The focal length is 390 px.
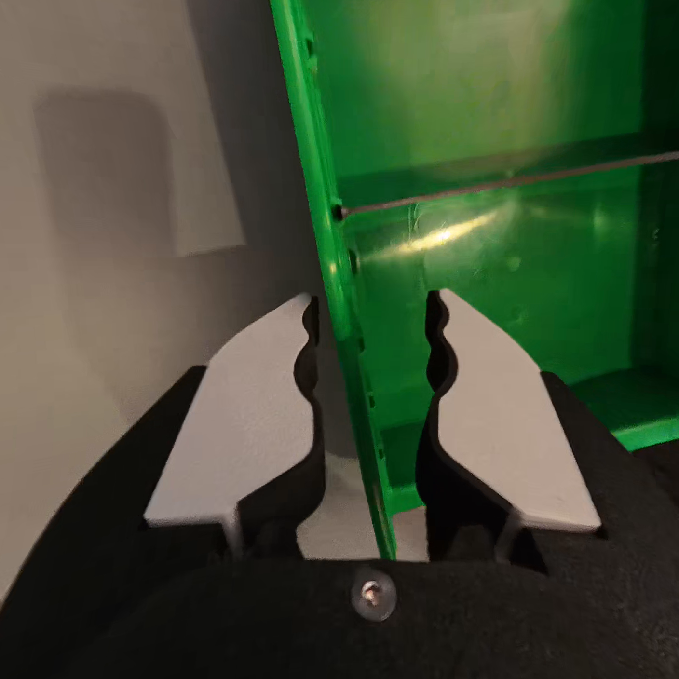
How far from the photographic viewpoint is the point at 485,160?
0.624 ft

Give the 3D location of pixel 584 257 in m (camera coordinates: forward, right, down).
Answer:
(0.210, 0.144, -0.048)

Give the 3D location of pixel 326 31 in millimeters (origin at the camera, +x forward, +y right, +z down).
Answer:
(170, -5, -139)

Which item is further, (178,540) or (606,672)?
(178,540)

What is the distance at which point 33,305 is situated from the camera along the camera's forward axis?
0.665ft

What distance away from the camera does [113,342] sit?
21.1 centimetres

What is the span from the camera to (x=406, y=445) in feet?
0.713

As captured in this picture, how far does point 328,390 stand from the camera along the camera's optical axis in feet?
0.752

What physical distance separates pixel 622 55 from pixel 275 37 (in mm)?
174

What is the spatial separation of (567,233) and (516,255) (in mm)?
32

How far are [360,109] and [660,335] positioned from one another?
0.221 meters

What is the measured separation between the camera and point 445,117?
0.605ft

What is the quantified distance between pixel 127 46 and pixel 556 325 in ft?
0.838

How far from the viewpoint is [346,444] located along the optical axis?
241mm

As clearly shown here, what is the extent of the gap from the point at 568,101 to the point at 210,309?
21.5 cm

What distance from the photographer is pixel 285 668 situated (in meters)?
0.046

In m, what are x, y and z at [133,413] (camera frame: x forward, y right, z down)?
(0.224, -0.108, 0.038)

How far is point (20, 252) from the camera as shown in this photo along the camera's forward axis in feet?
0.638

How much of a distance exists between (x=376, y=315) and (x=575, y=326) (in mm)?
124
